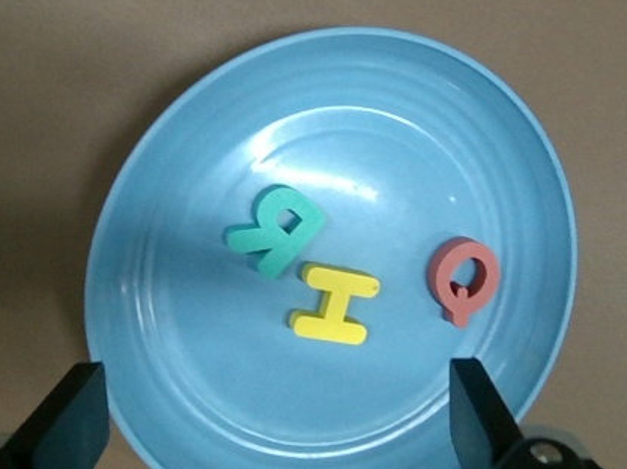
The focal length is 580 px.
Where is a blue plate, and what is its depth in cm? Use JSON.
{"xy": [330, 170], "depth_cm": 23.5}
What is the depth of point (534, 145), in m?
0.238
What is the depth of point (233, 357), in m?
0.230
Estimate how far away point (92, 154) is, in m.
0.213
